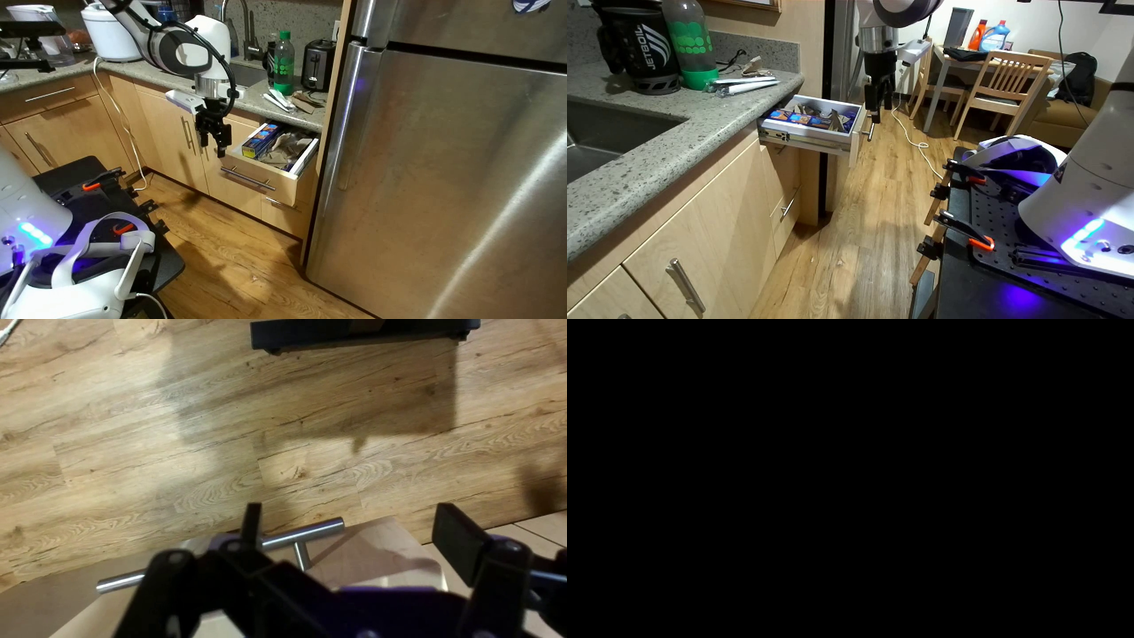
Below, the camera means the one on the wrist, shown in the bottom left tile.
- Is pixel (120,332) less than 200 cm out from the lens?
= yes
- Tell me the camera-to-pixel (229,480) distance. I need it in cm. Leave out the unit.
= 103.1
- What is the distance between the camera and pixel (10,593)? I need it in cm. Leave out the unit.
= 107.6
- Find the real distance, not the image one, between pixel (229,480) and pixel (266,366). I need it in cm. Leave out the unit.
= 36.9
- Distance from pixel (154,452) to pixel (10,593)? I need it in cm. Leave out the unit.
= 67.5
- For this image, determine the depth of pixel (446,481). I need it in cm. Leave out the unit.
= 98.7
